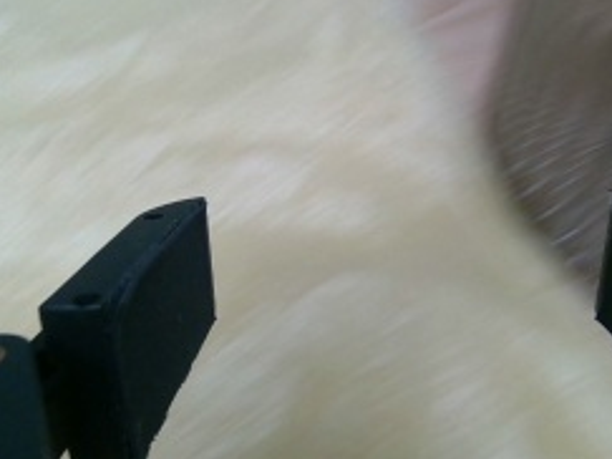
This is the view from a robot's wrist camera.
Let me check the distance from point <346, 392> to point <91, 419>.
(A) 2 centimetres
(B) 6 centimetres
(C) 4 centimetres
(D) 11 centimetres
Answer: (D)
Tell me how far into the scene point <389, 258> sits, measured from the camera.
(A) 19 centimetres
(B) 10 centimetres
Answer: (A)
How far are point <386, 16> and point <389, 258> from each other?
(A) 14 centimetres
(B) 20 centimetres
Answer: (A)
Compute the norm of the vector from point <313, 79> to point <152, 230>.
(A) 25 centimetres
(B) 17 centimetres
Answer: (B)
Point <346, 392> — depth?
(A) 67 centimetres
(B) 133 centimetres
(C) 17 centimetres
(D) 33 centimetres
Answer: (C)
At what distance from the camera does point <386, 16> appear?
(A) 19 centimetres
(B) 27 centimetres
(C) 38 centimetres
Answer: (B)
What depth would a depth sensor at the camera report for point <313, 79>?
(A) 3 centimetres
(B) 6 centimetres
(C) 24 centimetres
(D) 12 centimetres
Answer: (C)
